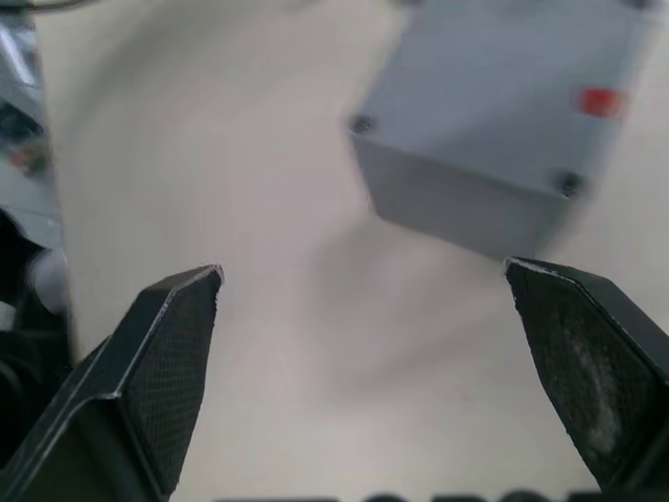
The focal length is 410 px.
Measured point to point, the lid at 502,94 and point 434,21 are 4.1 centimetres apart.
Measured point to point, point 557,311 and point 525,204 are 5.4 centimetres apart.
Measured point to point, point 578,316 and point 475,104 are 8.2 centimetres apart.
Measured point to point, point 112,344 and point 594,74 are 14.9 centimetres apart.
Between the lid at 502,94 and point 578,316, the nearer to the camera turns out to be point 578,316.
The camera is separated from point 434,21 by 14.7 centimetres.
